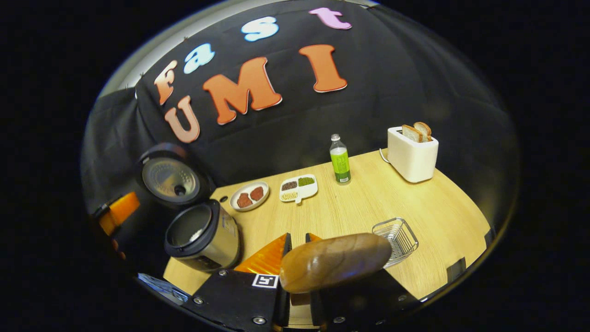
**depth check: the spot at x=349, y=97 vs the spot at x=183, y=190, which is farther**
As for the spot at x=349, y=97 and the spot at x=183, y=190, the farther away is the spot at x=349, y=97.

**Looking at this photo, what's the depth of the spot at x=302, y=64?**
Seen from the camera, the spot at x=302, y=64 lies at a depth of 518 millimetres.

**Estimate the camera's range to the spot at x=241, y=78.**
In this image, the depth of the spot at x=241, y=78 is roughly 542 millimetres.

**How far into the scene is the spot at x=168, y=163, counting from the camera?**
The depth at the spot at x=168, y=163 is 288 millimetres.

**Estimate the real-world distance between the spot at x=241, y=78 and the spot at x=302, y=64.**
Going straight from the spot at x=241, y=78 to the spot at x=302, y=64 covers 296 millimetres.

